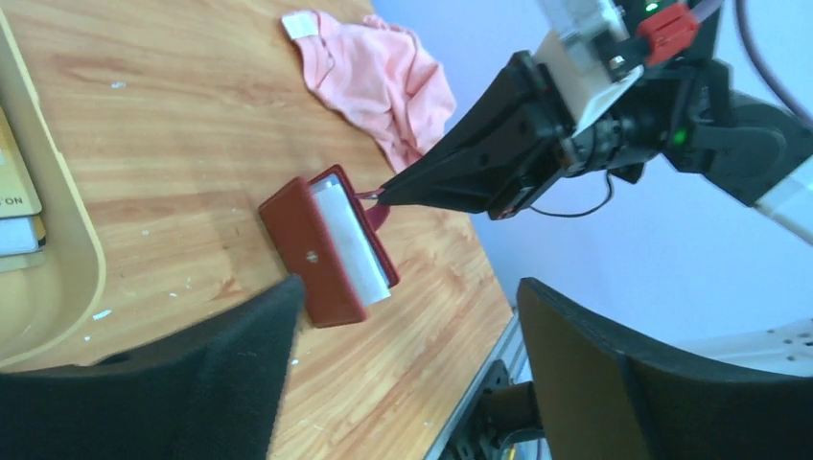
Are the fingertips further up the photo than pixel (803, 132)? no
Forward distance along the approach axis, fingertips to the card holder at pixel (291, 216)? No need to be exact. 5 inches
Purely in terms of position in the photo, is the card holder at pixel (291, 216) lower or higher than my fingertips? higher
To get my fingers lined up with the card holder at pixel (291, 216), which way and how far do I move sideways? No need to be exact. left 4 inches
